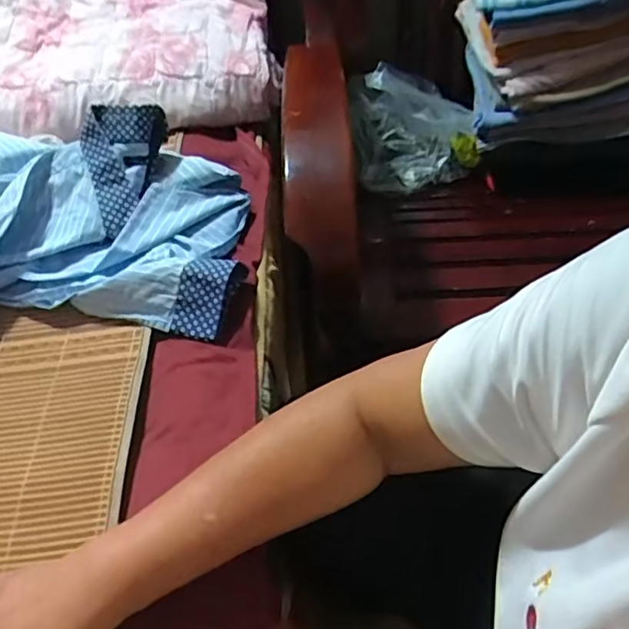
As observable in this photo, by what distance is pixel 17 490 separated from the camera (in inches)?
19.87

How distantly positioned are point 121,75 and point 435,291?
490mm

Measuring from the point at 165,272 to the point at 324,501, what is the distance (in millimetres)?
283

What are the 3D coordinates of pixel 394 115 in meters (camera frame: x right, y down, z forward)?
(0.126, -0.314, 0.960)

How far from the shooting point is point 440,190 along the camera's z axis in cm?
95.7

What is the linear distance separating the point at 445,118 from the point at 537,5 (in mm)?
199

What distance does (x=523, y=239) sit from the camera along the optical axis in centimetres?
84.5

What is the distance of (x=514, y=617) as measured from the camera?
1.120 ft

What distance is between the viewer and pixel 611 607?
0.26 meters

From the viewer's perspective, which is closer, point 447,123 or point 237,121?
point 237,121

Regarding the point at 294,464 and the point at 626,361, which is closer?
the point at 626,361

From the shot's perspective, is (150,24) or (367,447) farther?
(150,24)

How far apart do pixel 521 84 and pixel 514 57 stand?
0.129 feet

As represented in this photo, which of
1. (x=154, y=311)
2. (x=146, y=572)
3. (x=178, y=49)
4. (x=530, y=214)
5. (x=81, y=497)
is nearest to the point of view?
(x=146, y=572)

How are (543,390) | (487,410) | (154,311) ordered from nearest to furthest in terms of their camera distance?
(543,390) → (487,410) → (154,311)

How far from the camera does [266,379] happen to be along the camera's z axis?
59.0 cm

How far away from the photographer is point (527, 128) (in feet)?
2.90

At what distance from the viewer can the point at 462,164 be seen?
0.95 meters

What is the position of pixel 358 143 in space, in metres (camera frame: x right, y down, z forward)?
(0.071, -0.277, 0.984)

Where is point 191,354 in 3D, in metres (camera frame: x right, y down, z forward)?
(-0.118, 0.039, 0.586)

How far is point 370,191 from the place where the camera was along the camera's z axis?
937 mm

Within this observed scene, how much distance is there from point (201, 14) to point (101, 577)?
74.7 centimetres

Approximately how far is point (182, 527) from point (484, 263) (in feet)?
1.83
